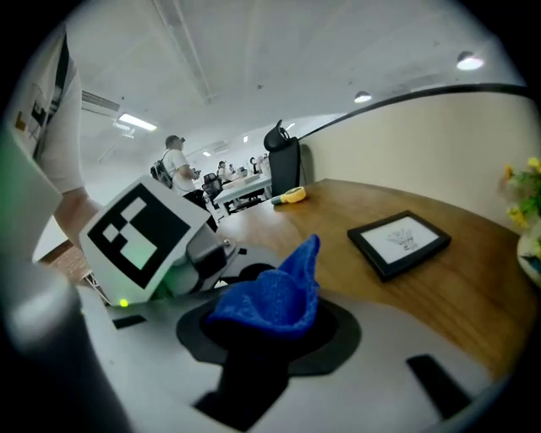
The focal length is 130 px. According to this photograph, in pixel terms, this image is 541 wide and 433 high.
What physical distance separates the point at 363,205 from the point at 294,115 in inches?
164.36

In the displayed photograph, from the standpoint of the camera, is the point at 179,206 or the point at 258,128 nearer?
the point at 179,206

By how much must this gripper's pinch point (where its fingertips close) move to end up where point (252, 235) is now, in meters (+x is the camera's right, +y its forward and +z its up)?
(-0.050, 0.247, 0.002)

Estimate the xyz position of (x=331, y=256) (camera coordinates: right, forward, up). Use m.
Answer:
(0.099, 0.197, -0.066)

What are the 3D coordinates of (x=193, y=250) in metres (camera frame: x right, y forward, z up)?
(-0.052, 0.074, -0.022)

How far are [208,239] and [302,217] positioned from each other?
30.2 cm

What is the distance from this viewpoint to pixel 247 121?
10.251ft

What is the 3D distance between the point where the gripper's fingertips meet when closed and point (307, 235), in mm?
187

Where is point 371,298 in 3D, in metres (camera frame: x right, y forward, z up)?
(0.117, 0.113, -0.096)

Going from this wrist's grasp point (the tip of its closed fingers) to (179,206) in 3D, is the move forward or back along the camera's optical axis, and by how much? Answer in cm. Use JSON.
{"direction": "back", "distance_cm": 2.9}

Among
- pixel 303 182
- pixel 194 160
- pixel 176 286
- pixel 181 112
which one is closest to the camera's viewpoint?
pixel 176 286

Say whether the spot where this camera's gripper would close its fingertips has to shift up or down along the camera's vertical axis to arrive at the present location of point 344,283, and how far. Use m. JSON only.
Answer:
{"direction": "down", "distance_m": 0.036}

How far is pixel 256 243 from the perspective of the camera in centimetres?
31.2

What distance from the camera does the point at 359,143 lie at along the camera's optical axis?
37.5cm

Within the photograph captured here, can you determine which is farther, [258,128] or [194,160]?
[194,160]

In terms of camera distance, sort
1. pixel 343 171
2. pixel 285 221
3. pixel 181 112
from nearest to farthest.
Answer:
pixel 285 221 < pixel 343 171 < pixel 181 112

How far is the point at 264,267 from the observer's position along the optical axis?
12.4 cm

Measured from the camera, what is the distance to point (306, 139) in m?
0.694

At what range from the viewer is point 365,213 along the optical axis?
10.48 inches

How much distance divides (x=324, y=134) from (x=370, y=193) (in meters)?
0.386

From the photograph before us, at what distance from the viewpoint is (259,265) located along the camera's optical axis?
0.122 meters

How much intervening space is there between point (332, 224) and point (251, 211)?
0.361 m

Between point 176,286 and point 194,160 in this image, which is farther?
point 194,160

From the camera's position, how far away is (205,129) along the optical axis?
3048 mm

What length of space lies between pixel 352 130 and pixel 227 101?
4.014 meters

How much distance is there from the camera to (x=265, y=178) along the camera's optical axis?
1.515 meters

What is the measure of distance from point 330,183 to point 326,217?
326 millimetres
